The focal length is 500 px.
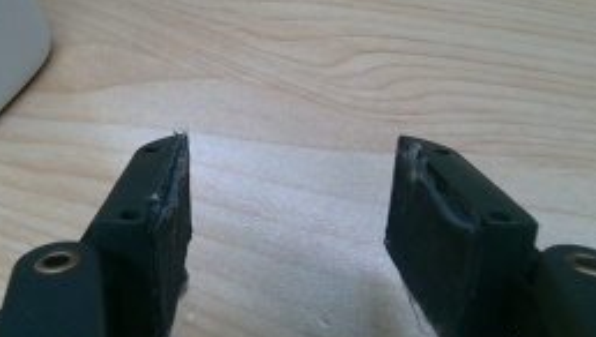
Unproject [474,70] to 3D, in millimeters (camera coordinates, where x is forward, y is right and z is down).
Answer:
(159, 54, -30)

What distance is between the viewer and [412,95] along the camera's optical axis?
15.5 cm

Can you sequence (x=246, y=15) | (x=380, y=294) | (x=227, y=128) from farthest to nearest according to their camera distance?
(x=246, y=15) → (x=227, y=128) → (x=380, y=294)

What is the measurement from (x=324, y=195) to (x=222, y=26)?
7.6 cm

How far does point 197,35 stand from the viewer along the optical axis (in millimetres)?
174

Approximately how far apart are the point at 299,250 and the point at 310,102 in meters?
0.05

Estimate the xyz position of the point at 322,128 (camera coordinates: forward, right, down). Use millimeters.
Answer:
(150, 7, -12)

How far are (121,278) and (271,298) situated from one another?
0.184ft

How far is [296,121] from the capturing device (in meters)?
0.15

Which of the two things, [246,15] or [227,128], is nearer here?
[227,128]

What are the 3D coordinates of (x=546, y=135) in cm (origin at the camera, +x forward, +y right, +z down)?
(14.6, 6.9, -0.9)

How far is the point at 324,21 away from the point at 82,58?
8.7 cm

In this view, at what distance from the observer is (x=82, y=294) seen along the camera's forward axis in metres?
0.06

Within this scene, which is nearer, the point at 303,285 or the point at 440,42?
the point at 303,285

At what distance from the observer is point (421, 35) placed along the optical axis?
6.62 inches

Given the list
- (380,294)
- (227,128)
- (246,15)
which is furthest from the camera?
(246,15)

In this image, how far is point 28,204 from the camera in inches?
5.55

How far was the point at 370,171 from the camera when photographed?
0.14 m

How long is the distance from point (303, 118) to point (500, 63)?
0.06 m

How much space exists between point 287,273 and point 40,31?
0.378 ft

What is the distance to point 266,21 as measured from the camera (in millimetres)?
175

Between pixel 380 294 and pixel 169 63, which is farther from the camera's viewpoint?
pixel 169 63

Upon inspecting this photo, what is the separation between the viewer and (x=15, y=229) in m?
0.14
